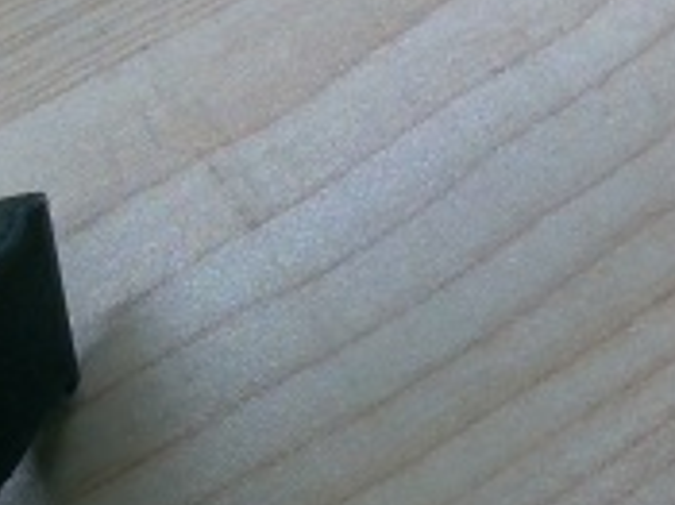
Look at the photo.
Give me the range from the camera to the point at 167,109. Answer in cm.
about 11.0 cm
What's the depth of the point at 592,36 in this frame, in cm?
about 11.0 cm
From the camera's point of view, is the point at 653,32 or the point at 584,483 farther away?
the point at 653,32
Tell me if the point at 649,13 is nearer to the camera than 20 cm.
yes
